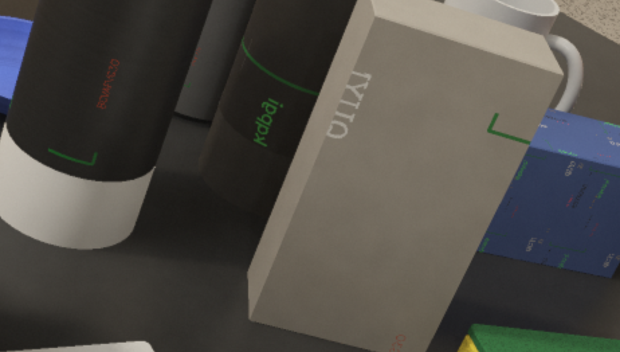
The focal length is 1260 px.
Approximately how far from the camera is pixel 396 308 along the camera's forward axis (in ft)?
2.010

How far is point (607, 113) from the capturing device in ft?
3.362

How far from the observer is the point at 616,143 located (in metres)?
0.764

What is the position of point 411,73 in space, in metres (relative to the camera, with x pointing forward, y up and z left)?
(0.548, 0.045, -0.044)

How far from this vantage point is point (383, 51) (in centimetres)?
54.1

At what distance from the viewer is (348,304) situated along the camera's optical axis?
2.000ft

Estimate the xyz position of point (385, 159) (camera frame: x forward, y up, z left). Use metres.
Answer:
(0.569, 0.008, -0.034)

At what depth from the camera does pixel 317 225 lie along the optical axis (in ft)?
1.919

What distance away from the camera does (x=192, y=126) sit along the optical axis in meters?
0.757

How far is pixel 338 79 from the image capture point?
0.566 metres

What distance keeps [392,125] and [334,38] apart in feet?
0.330

